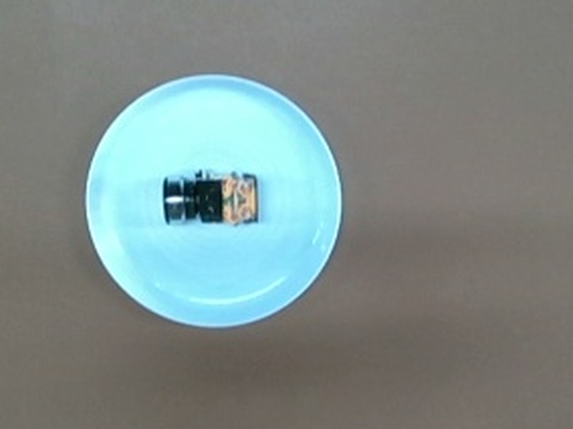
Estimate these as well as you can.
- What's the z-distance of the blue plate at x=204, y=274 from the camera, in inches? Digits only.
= 23.2
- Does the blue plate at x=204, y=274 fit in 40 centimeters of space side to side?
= yes
